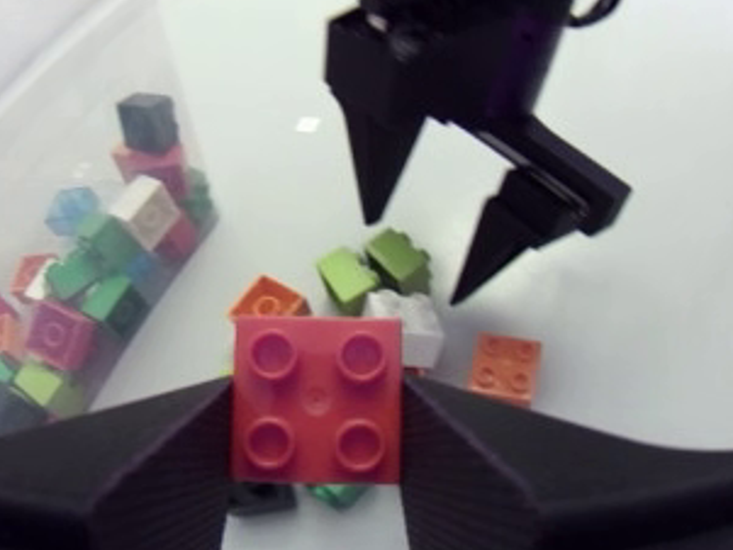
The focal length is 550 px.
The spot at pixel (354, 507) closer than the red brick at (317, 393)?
no
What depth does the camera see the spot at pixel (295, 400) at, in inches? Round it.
4 in
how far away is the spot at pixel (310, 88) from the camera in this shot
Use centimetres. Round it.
43 cm
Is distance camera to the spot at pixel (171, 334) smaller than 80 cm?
yes
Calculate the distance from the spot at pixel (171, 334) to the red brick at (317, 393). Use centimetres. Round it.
24 cm
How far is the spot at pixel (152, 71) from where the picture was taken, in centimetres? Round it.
26 cm
